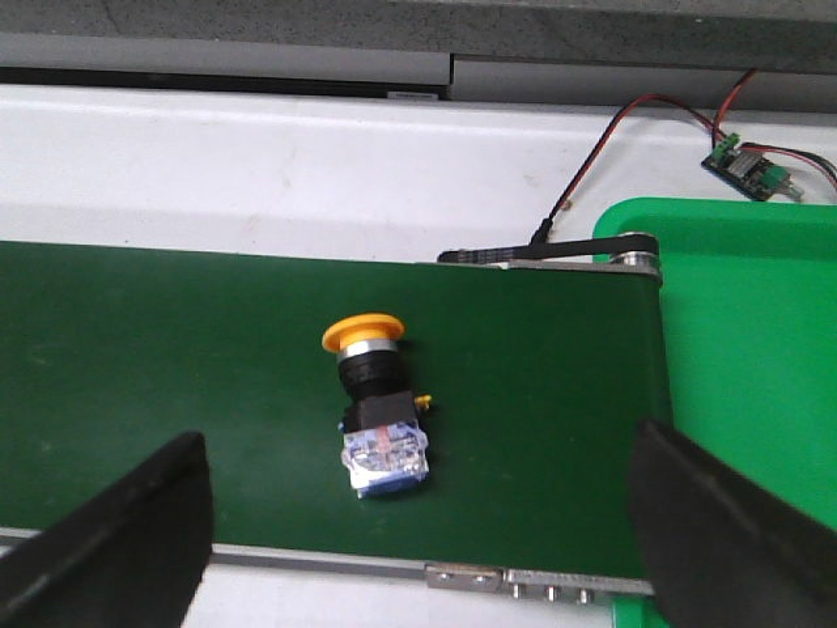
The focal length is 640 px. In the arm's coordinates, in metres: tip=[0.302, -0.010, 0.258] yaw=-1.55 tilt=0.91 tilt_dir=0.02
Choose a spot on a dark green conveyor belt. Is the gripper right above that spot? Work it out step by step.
Dark green conveyor belt: at (132, 347)
Spot straight below the gripper: (436, 616)
Gap right in the picture ≈ -0.147 m
Gap up in the picture ≈ 0.115 m
Picture right, in the arm's axes = (cos(yaw), sin(yaw)) = (cos(-1.55), sin(-1.55)) = (0.021, -1.000)
Picture up, in the arm's axes = (-sin(yaw), cos(yaw)) = (1.000, 0.021)
Move = gap right × picture right + gap up × picture up = -0.147 × (0.021, -1.000) + 0.115 × (1.000, 0.021) = (0.112, 0.149) m
Target = tip + move = (0.302, -0.010) + (0.112, 0.149) = (0.414, 0.139) m
Distance to move = √(0.112² + 0.149²) = 0.186 m
Lined up (within 0.02 m)? 0.186 ≥ 0.02, so no
